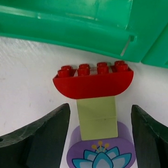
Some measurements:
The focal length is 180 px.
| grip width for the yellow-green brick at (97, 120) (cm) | 3 |
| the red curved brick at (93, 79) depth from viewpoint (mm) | 141 |
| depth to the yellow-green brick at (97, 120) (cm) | 15 |
